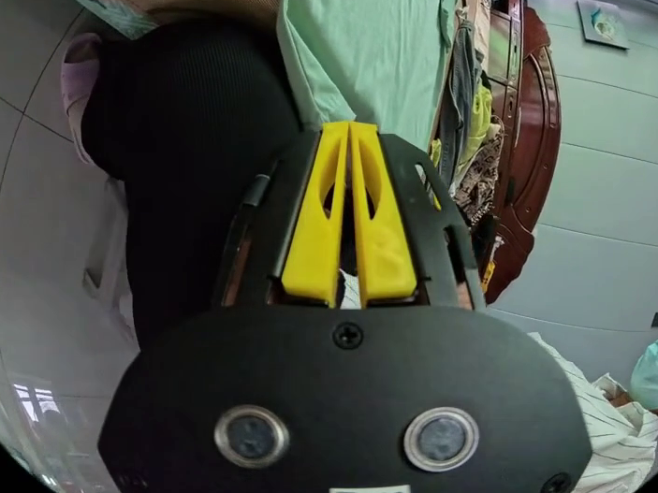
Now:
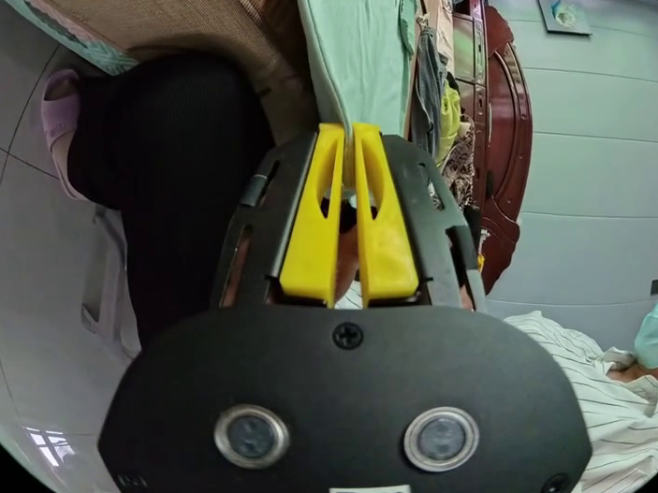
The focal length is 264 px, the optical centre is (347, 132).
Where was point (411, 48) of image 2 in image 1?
[449, 40]
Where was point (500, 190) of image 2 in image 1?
[520, 198]
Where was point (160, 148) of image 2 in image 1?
[169, 121]
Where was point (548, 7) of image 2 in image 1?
[588, 15]
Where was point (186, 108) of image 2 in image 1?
[203, 78]
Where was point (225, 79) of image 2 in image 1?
[250, 49]
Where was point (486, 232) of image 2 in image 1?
[500, 239]
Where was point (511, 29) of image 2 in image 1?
[548, 33]
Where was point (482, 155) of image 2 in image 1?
[506, 160]
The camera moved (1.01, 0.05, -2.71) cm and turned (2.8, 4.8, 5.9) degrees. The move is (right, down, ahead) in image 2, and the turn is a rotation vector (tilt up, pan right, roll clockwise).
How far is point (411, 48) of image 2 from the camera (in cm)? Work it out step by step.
Same point in image 1: (449, 40)
Lens distortion: too large to triangulate
Depth by eye ≈ 67.5 cm
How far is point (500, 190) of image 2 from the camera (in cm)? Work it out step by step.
Same point in image 1: (520, 198)
Lens distortion: too large to triangulate
Depth by eye ≈ 137.5 cm
